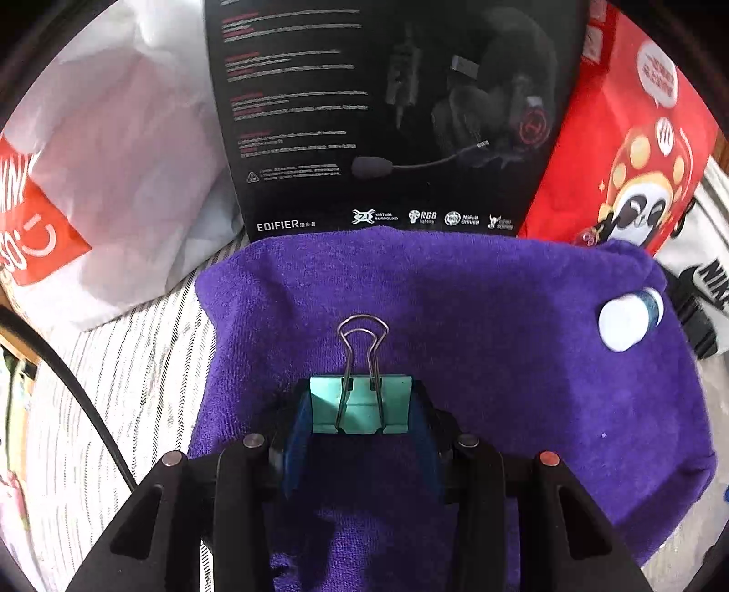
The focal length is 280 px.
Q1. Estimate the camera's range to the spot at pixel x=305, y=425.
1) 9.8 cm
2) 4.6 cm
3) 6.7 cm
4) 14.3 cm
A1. 1

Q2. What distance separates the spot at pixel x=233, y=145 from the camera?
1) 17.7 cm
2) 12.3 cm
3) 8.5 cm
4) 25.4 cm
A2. 2

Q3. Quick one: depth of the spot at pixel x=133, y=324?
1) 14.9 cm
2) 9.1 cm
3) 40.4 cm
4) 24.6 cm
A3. 1

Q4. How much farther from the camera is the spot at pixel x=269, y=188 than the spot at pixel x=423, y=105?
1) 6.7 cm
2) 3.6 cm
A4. 2

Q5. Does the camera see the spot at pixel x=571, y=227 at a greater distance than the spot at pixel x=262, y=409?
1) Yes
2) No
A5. 1

